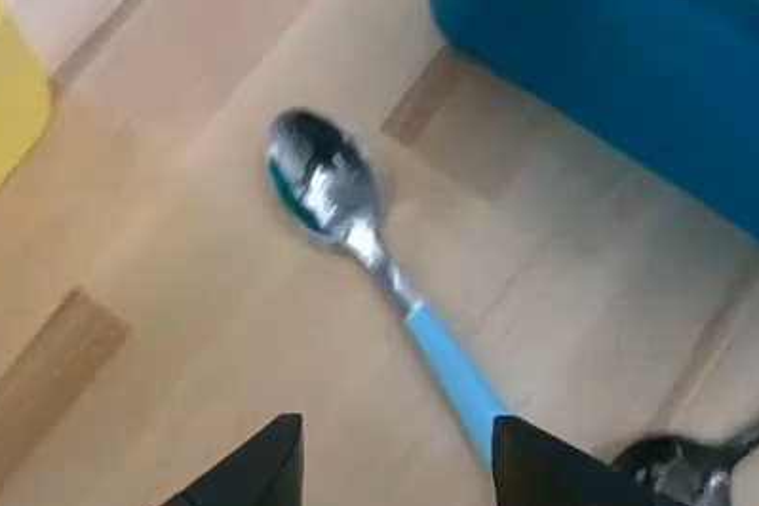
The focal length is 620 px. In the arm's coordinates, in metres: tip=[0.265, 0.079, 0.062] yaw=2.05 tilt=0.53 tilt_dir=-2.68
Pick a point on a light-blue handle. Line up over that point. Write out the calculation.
Light-blue handle: pixel (467, 390)
Spot straight below the gripper: (378, 443)
Error right in the image ~ 0.025 m
Error up in the image ~ 0.015 m
Image right, in the arm's axes = (cos(yaw), sin(yaw)) = (cos(2.05), sin(2.05)) = (-0.461, 0.887)
Image up, in the arm's axes = (-sin(yaw), cos(yaw)) = (-0.887, -0.461)
Move = error right * image right + error up * image up = 0.025 * (-0.461, 0.887) + 0.015 * (-0.887, -0.461) = (-0.025, 0.015) m
Goal = tip + move = (0.265, 0.079) + (-0.025, 0.015) = (0.240, 0.094) m
Distance to move = sqrt((-0.025)**2 + 0.015**2) = 0.029 m
Lined up already (within 0.02 m)? 0.029 >= 0.02, so no
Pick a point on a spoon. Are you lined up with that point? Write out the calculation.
Spoon: pixel (324, 181)
Spot straight below the gripper: (378, 443)
Error right in the image ~ -0.015 m
Error up in the image ~ 0.077 m
Image right, in the arm's axes = (cos(yaw), sin(yaw)) = (cos(2.05), sin(2.05)) = (-0.461, 0.887)
Image up, in the arm's axes = (-sin(yaw), cos(yaw)) = (-0.887, -0.461)
Move = error right * image right + error up * image up = -0.015 * (-0.461, 0.887) + 0.077 * (-0.887, -0.461) = (-0.061, -0.049) m
Goal = tip + move = (0.265, 0.079) + (-0.061, -0.049) = (0.204, 0.030) m
Distance to move = sqrt((-0.061)**2 + (-0.049)**2) = 0.078 m
Lined up (within 0.02 m)? 0.078 >= 0.02, so no
